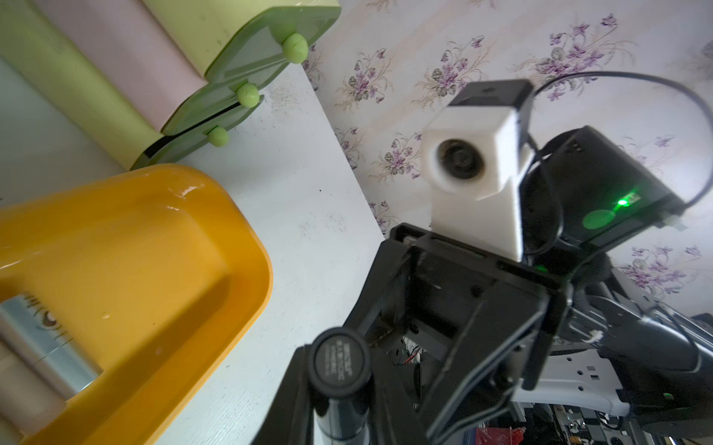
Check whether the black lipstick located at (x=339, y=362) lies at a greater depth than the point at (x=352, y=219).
no
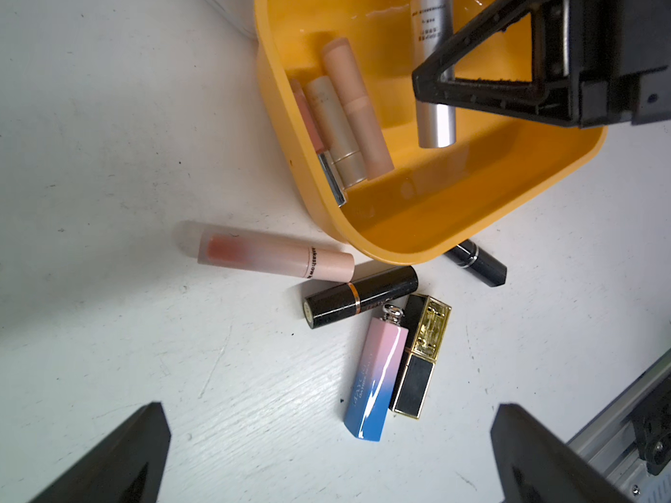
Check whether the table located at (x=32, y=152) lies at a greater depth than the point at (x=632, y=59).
yes
